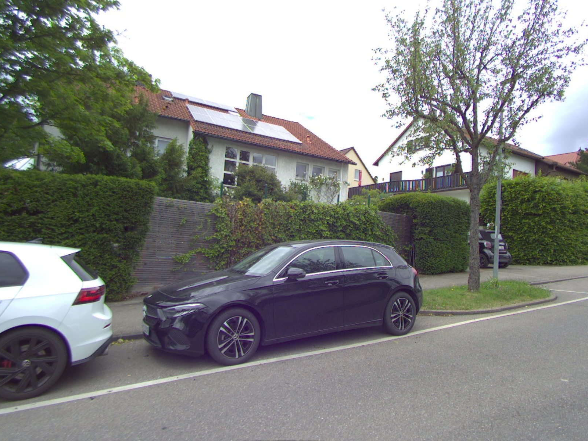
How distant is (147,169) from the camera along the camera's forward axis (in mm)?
13901

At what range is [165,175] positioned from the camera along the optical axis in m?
14.7

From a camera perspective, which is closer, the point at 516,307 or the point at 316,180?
the point at 516,307

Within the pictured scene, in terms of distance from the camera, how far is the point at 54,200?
6.81m

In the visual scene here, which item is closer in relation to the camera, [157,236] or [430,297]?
[430,297]

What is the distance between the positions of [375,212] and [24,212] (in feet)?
31.3

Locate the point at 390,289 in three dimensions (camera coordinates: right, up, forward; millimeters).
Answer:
(1471, -1007, 5567)

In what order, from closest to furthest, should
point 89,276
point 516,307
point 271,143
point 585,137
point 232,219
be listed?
point 89,276, point 516,307, point 232,219, point 271,143, point 585,137

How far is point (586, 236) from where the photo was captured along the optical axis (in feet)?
58.6

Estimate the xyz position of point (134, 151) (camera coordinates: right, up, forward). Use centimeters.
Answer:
(-630, 260, 1418)

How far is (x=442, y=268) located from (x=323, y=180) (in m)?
8.73

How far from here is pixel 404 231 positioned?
13.0m

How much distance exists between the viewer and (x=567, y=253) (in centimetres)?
1734

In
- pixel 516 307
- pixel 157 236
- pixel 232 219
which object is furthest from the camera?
pixel 232 219

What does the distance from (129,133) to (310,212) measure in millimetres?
8105

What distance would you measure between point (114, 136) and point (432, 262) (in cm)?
1179

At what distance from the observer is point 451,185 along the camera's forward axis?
26.0 meters

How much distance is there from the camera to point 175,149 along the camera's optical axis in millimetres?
14690

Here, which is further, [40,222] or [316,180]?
[316,180]

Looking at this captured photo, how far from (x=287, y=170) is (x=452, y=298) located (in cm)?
1238

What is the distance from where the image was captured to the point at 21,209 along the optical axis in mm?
6963

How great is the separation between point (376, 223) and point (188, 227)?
622cm

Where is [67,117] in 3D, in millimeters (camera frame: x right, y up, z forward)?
(-5449, 2385, 8628)
